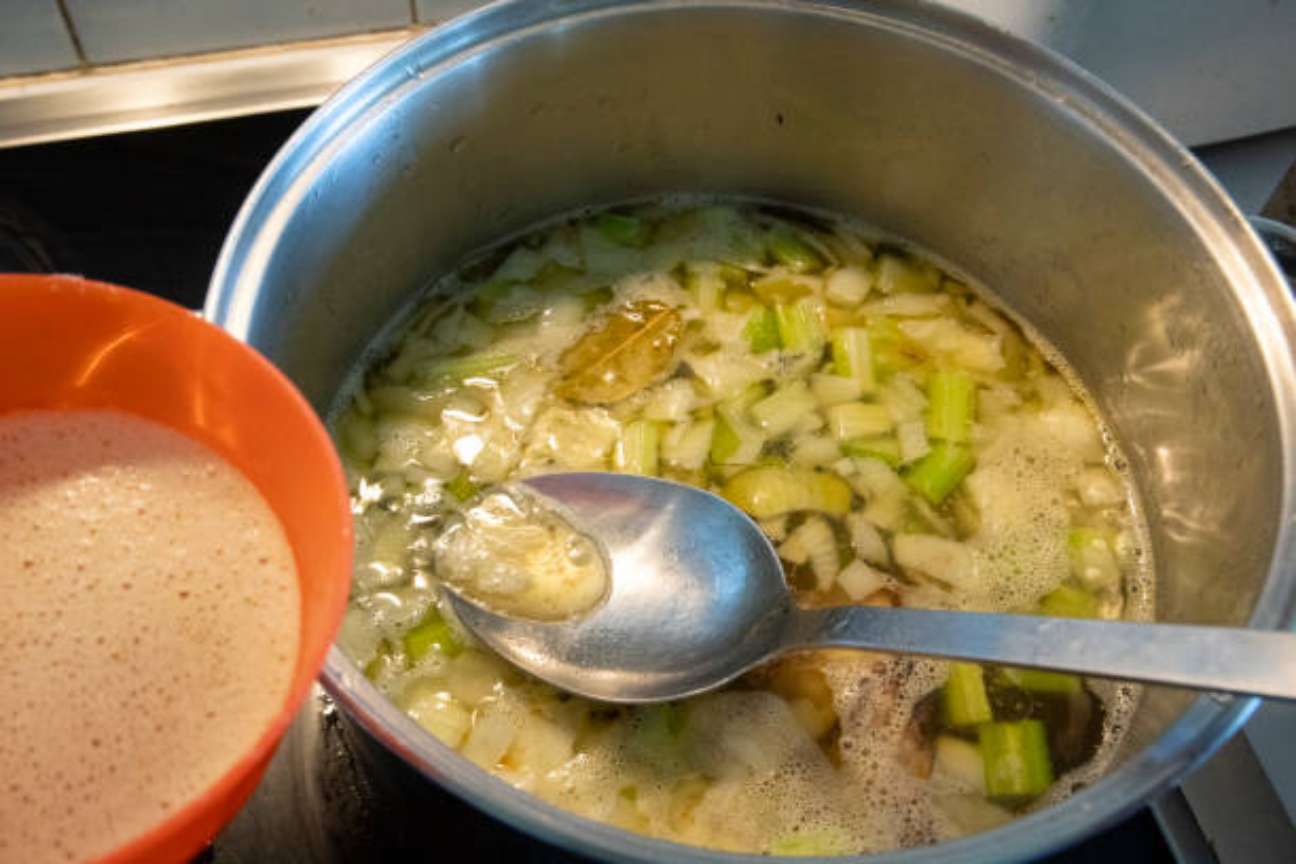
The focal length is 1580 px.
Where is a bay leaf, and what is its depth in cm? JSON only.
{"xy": [621, 354], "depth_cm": 47.3}
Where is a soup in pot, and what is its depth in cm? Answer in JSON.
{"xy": [790, 443], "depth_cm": 46.4}
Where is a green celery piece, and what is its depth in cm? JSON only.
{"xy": [1015, 761], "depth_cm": 41.4}
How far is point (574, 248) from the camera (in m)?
0.505
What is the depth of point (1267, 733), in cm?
44.0
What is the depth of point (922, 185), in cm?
49.2
